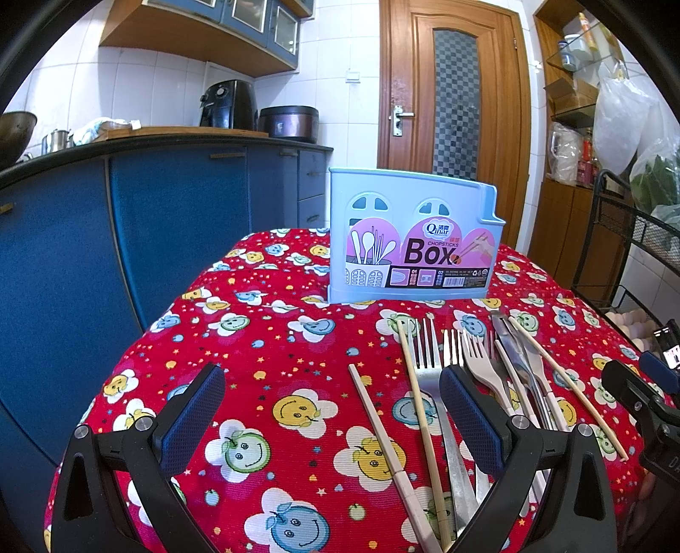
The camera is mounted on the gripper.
Q: Compute the depth of point 441,287 in camera coordinates.
a) 26.0 cm b) 67.1 cm c) 41.8 cm d) 107.8 cm
A: a
Q: Estimate the true distance between point 280,109 and point 230,182.
a) 194.5 cm b) 66.2 cm c) 135.8 cm d) 94.8 cm
A: b
Q: What is the depth value of point 230,182?
a) 33.6 cm b) 66.4 cm c) 17.0 cm d) 8.6 cm
A: b
Q: So how far away from us is point 341,307 in this picture?
a) 24.3 cm b) 13.6 cm
A: a
Q: I'm trying to figure out if point 546,245 or point 523,249 is closer to the camera. Which?
a) point 523,249 b) point 546,245
A: b
